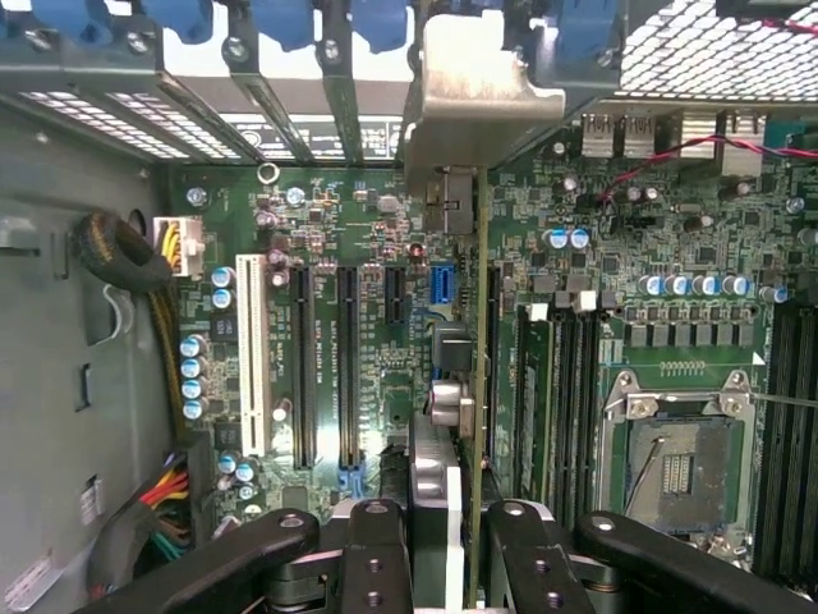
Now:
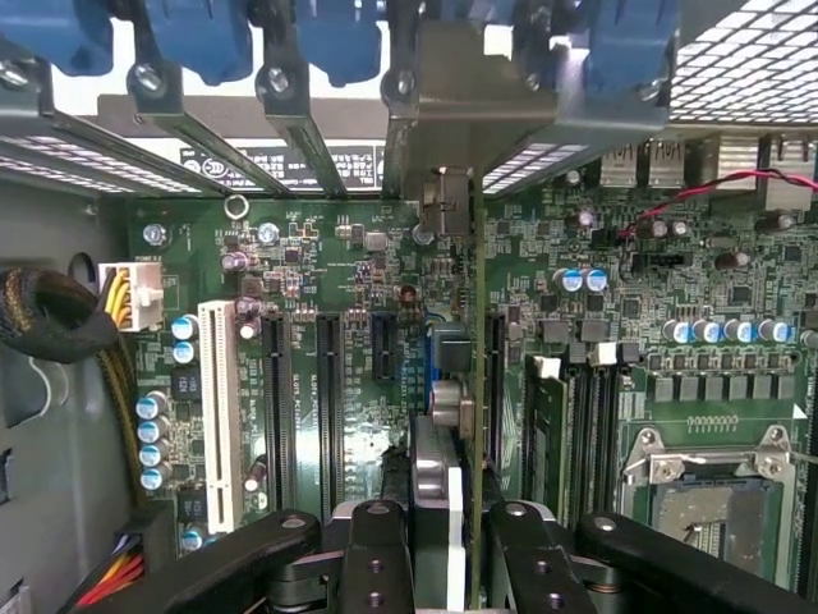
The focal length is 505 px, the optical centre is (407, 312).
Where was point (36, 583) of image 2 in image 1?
[105, 481]
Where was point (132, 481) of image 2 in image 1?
[173, 414]
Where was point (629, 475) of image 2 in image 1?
[609, 411]
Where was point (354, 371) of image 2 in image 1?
[368, 318]
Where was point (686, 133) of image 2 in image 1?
[655, 109]
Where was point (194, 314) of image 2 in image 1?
[231, 265]
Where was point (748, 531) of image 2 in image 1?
[713, 463]
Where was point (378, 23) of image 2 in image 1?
[406, 7]
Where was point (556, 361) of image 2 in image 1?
[544, 305]
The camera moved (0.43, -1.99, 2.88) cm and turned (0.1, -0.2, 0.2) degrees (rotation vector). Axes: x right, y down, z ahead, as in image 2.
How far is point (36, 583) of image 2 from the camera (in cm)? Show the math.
In image 1: (105, 481)
Lens distortion: small
Corrected for the turn = (105, 481) rotated by (-0.1, 0.2, -0.2) degrees = (108, 483)
Shift in y = 483 − 583 = -100 px
Pixels from centre = 483 − 312 = 171 px
Depth = (focal length × move down − pixels from centre × move ahead) ÷ shift = (505 × (-1.99) − 171 × 2.88) ÷ (-100) = (-1004.95 − 492.48) ÷ (-100) = -1497.43 ÷ (-100) = 15.0 cm
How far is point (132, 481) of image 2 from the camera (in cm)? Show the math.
In image 1: (173, 414)
Lens distortion: small
Corrected for the turn = (173, 414) rotated by (-0.1, 0.2, -0.2) degrees = (175, 416)
Shift in y = 416 − 481 = -65 px
Pixels from centre = 416 − 312 = 104 px
Depth = (focal length × move down − pixels from centre × move ahead) ÷ shift = (505 × (-1.99) − 104 × 2.88) ÷ (-65) = (-1004.95 − 299.52) ÷ (-65) = -1304.47 ÷ (-65) = 20.1 cm
